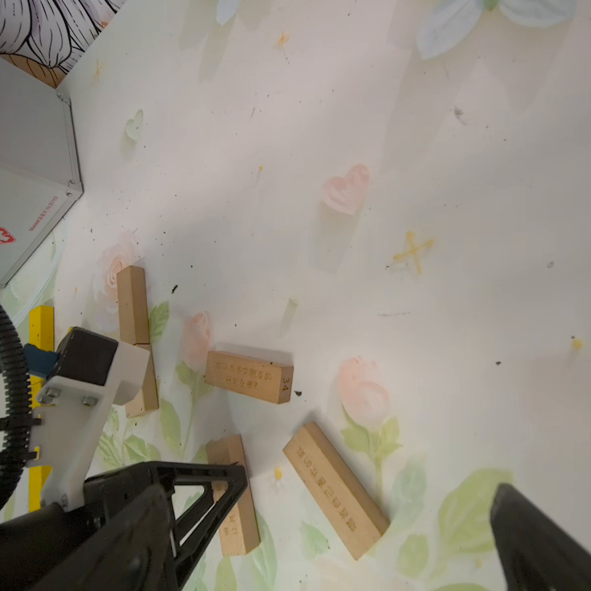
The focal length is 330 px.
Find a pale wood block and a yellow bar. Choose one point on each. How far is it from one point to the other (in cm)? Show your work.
Pale wood block: at (249, 376), depth ≈ 24.5 cm
Yellow bar: at (43, 314), depth ≈ 41.8 cm
Gap across the image ≈ 30.5 cm
Depth gap = 41.8 - 24.5 = 17.3 cm
Straight-line distance = √(gap across the image² + depth gap²) = √(30.5² + 17.3²) = 35.1 cm
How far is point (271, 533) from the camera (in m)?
0.24
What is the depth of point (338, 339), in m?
0.23
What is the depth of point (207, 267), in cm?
29.8
